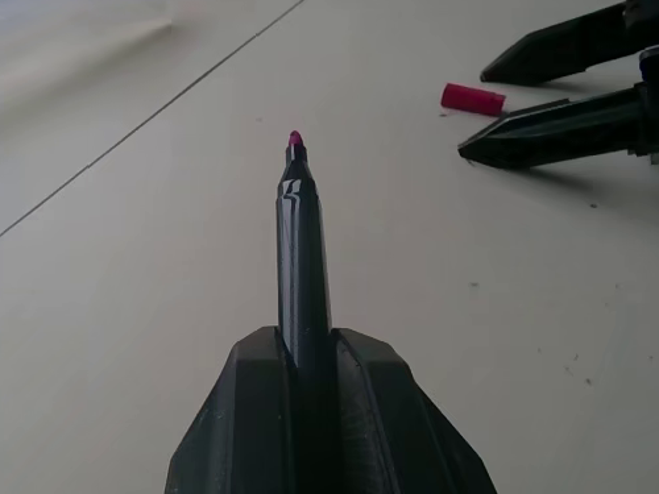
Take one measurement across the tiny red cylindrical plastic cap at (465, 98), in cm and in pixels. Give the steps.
True size: about 3.1 cm
Edge pixels: (444, 94), (503, 106)
Size in pixels = sqrt((503 - 444)^2 + (106 - 94)^2) = 60 px
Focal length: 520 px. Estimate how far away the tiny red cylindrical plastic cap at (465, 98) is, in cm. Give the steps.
Distance from the camera = focal length * true size / size in pixels = 520 * 3.1 / 60 = 26.9 cm
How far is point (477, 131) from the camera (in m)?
0.263
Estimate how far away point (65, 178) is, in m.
0.254
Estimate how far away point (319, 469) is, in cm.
7.6
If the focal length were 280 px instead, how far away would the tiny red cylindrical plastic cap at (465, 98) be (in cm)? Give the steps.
Distance from the camera = focal length * true size / size in pixels = 280 * 3.1 / 60 = 14.5 cm
